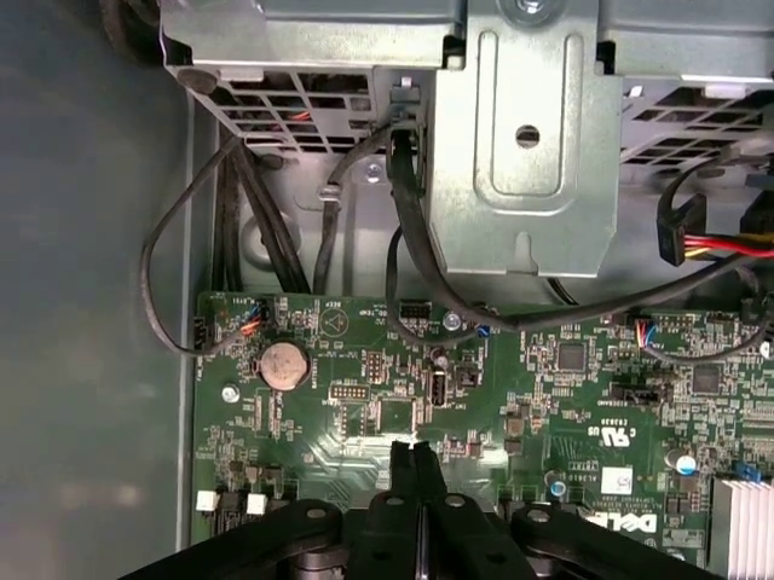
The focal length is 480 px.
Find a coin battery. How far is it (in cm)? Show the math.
Location: (283, 363)
Opposite edges: (266, 348), (299, 382)
Size in pixels = sqrt((299 - 266)^2 + (382 - 348)^2) = 47 px
Physical size ≈ 2.0 cm
Distance from the camera = focal length * physical size / size in pixels = 480 * 2.0 / 47 = 20.4 cm
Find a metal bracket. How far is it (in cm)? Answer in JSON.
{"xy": [525, 145], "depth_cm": 12.4}
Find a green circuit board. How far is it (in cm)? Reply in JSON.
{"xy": [579, 399], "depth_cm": 20.8}
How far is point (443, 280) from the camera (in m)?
0.142
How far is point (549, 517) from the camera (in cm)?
10.9
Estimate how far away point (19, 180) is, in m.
0.115
